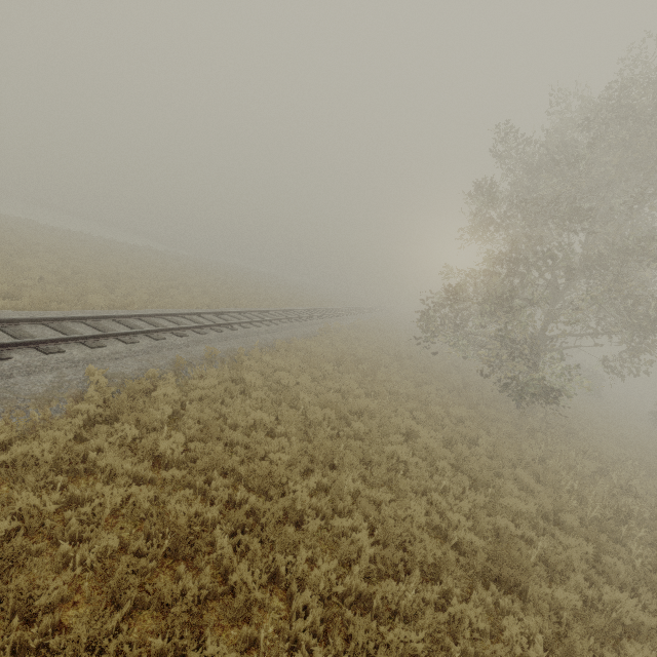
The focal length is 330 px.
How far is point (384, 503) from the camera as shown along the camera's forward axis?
716cm

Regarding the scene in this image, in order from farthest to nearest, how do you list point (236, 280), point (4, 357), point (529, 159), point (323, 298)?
point (323, 298) → point (236, 280) → point (529, 159) → point (4, 357)

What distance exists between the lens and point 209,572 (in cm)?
477

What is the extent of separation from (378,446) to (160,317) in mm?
9937

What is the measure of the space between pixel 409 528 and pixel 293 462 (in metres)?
2.77

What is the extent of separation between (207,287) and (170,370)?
16.3 meters

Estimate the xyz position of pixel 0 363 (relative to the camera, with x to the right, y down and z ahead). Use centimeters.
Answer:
(-695, 75, 696)

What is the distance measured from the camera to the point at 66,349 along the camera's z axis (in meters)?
8.45

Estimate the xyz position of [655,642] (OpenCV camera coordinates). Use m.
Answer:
(5.61, 5.38, 5.64)

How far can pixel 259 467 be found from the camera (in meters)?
6.35

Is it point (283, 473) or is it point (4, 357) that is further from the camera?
point (4, 357)

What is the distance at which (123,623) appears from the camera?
141 inches

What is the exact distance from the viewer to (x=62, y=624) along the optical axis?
145 inches

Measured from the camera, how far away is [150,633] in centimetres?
386

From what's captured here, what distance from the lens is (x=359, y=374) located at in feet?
50.4

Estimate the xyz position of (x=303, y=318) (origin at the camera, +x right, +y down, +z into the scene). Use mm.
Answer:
(-1800, -698, 23516)

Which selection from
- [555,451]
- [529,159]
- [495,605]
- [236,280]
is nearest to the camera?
[495,605]

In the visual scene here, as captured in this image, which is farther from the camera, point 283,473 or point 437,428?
point 437,428

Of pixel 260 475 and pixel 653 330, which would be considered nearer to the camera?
pixel 260 475

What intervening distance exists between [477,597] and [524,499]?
4433 millimetres

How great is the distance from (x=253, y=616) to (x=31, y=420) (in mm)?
5490
